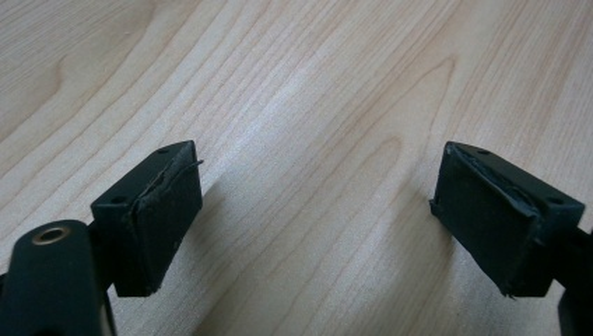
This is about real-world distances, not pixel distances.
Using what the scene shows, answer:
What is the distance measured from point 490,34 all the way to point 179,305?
16.2 cm

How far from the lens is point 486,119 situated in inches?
4.52

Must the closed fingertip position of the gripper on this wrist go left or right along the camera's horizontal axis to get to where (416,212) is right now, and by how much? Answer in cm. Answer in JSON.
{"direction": "right", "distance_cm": 3.0}

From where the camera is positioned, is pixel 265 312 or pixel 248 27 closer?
pixel 265 312

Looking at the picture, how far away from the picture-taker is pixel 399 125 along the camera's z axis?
4.47 inches

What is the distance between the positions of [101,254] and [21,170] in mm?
75

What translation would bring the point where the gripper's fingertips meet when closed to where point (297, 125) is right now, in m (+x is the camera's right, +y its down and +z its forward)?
(-0.010, -0.018, 0.002)

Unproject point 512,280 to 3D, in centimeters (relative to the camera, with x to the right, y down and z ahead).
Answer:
(4.5, 2.4, 6.3)

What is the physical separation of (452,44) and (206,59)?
0.346ft

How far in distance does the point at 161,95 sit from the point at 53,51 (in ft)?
0.18

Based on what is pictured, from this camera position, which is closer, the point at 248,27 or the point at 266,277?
the point at 266,277

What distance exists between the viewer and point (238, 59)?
4.98 inches

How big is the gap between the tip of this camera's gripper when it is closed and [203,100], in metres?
0.06

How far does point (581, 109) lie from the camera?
0.383 feet

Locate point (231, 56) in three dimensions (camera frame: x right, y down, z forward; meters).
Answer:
(-0.027, -0.047, 0.127)

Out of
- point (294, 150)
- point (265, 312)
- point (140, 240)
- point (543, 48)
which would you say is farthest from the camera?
point (543, 48)

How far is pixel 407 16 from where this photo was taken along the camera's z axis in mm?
137

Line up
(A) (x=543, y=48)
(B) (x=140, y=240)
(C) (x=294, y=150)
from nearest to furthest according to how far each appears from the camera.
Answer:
(B) (x=140, y=240)
(C) (x=294, y=150)
(A) (x=543, y=48)

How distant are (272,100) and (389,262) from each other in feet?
0.24

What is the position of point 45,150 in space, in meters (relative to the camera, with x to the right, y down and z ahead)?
(-0.091, -0.006, 0.109)

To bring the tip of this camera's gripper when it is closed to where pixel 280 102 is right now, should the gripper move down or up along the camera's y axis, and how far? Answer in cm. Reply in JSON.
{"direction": "up", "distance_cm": 2.7}

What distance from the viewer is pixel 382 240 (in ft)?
0.32

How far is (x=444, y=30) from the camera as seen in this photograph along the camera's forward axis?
0.438ft

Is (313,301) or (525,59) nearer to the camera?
(313,301)

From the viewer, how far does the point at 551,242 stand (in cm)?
5.8

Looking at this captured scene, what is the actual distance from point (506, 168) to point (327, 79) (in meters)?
0.07

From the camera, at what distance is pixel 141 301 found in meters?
0.09
